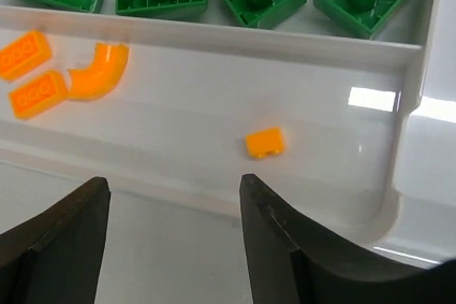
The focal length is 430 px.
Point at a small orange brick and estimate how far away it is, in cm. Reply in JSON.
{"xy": [28, 52], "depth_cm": 24.0}
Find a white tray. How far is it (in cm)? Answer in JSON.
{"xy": [202, 86], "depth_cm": 21.9}
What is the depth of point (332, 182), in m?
0.196
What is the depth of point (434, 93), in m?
0.187
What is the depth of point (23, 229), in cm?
9.6
